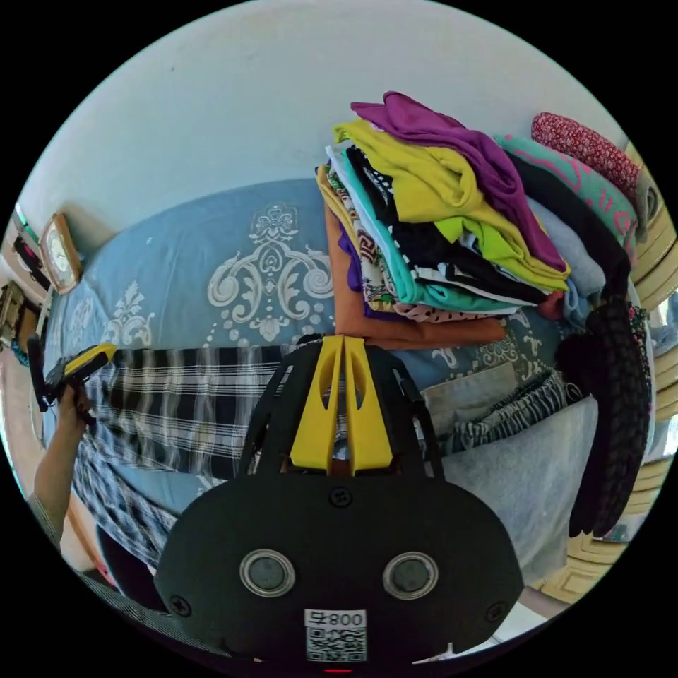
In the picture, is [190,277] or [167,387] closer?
[167,387]

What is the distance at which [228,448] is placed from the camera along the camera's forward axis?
0.274 m

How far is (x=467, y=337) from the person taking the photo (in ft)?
0.994

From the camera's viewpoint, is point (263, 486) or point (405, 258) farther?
point (405, 258)

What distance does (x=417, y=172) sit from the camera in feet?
0.425

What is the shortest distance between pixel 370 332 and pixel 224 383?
0.258 m

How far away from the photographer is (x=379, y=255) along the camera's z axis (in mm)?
240

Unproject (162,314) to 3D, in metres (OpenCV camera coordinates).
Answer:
(-0.406, -0.067, 0.344)

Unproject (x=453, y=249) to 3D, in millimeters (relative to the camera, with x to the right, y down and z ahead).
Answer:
(116, -95, 166)

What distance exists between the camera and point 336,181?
0.310 metres

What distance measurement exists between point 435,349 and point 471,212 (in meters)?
0.259

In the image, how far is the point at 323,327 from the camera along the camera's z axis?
340mm

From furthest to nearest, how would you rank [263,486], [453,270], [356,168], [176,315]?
1. [176,315]
2. [356,168]
3. [453,270]
4. [263,486]

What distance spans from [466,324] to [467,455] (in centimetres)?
24.8

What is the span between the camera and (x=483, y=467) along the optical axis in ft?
0.343

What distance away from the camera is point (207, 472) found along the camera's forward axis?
0.258 metres

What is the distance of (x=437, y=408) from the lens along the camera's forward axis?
258mm

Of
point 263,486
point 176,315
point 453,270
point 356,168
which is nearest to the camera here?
point 263,486

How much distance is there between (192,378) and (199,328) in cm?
10.1

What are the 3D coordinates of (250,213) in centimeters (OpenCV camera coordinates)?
(-23.2, -34.4, 42.6)

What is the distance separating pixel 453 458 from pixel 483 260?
21.1 centimetres

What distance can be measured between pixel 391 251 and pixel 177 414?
444mm

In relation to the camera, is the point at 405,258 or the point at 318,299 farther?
the point at 318,299
